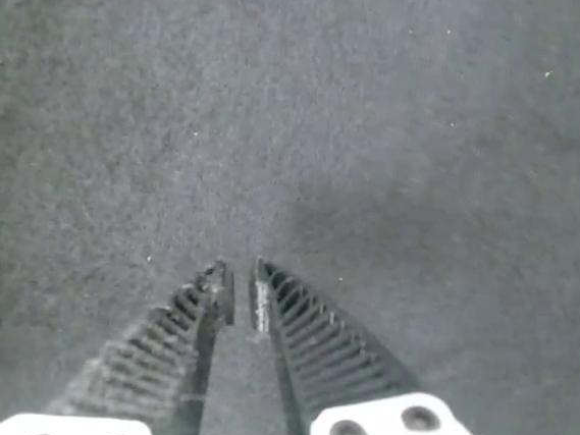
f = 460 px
Report the depth value at the surface at (96,391).
A. 8.3 centimetres B. 12.1 centimetres
-> A
Report the depth value at the surface at (240,423).
A. 16.7 centimetres B. 8.2 centimetres C. 4.0 centimetres
-> A
Report the depth value at the surface at (505,169).
A. 28.9 centimetres B. 94.8 centimetres C. 15.9 centimetres D. 52.3 centimetres
-> C
Report the depth value at the surface at (379,101).
A. 4.1 centimetres B. 15.0 centimetres C. 7.9 centimetres
-> B
Report the depth value at the surface at (269,282).
A. 19.9 centimetres B. 12.3 centimetres C. 7.6 centimetres
-> B
Report the depth value at the surface at (280,103).
A. 7.1 centimetres B. 14.7 centimetres C. 30.6 centimetres D. 63.6 centimetres
-> B
The surface at (328,167) is how far from the camera?
A. 15.3 centimetres B. 9.6 centimetres
-> A
Quick check: how far is the surface at (379,101) from the surface at (269,282)?
A. 7.0 centimetres B. 4.9 centimetres C. 10.1 centimetres
-> A
